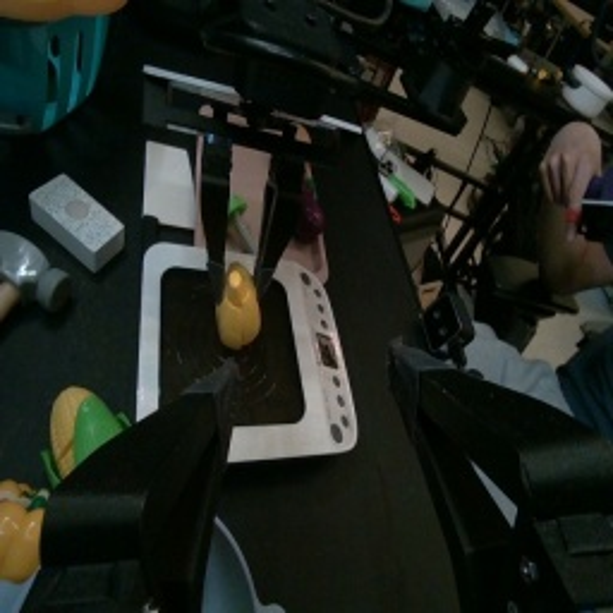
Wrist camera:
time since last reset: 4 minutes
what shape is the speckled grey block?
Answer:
it's a rectangular box shape.
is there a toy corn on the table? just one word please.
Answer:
yes
How far from the camera would you say point column 92, row 290 is (millimeters)? Roughly is fine.
Answer:
309 mm
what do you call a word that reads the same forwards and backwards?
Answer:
it's called a palindrome.
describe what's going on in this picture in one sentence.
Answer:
robot grippers are over a dark table with toy vegetables, a white-framed cooktop and a teal basket, while a person sits off to the right.
I need to know which is nearer the camera, the stove at column 334, row 384 or point column 568, row 460.
Answer:
Point column 568, row 460
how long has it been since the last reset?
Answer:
4 minutes
